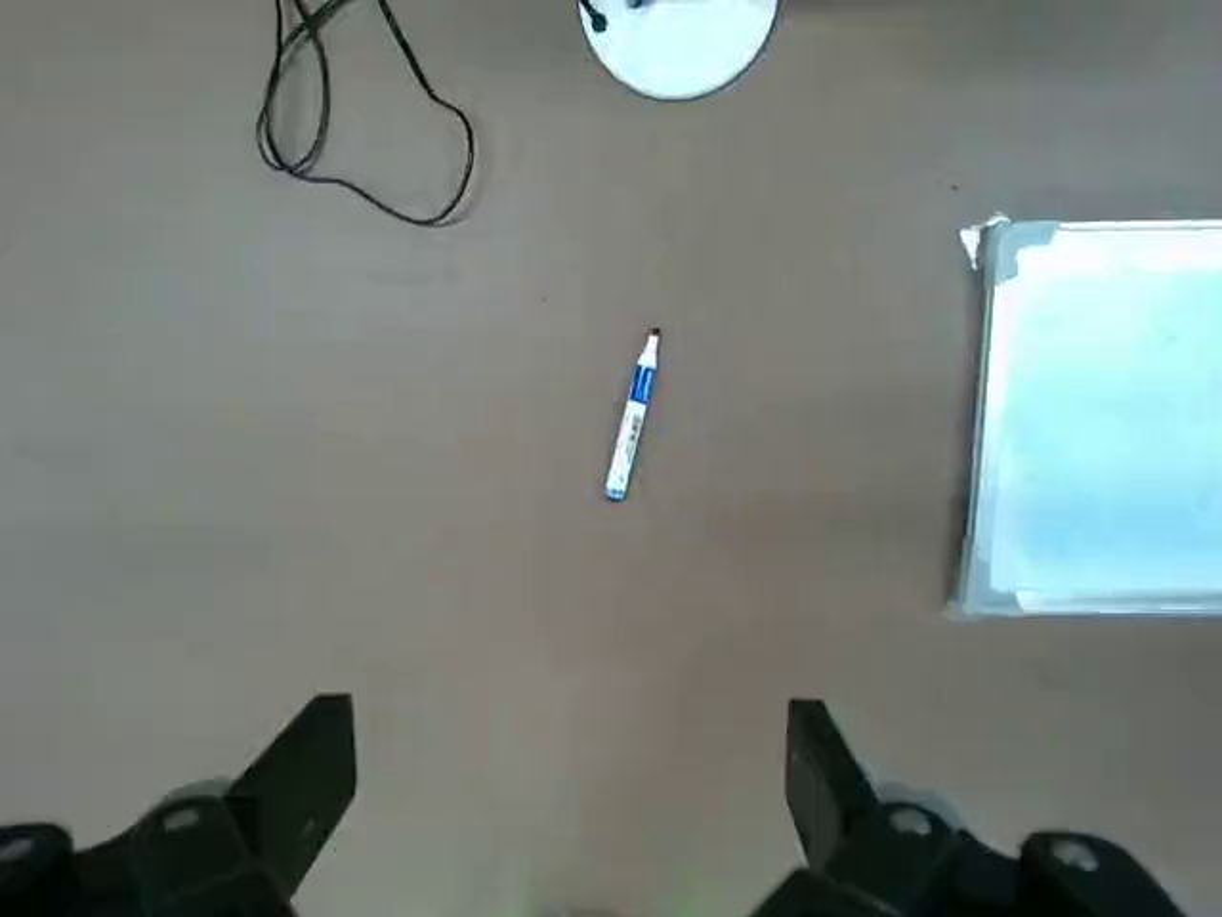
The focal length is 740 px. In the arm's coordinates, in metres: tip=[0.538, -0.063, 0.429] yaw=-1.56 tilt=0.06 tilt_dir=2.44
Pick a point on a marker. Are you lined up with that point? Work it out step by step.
Marker: at (646, 363)
Spot straight below the gripper: (633, 441)
Gap right in the picture ≈ 0.009 m
Gap up in the picture ≈ 0.059 m
Picture right, in the arm's axes = (cos(yaw), sin(yaw)) = (cos(-1.56), sin(-1.56)) = (0.011, -1.000)
Picture up, in the arm's axes = (-sin(yaw), cos(yaw)) = (1.000, 0.011)
Move = gap right * picture right + gap up * picture up = 0.009 * (0.011, -1.000) + 0.059 * (1.000, 0.011) = (0.059, -0.008) m
New position = tip + move = (0.538, -0.063) + (0.059, -0.008) = (0.597, -0.071) m
Length of the move = sqrt(0.059^2 + (-0.008)^2) = 0.060 m
Lined up (within 0.02 m)? 0.060 >= 0.02, so no
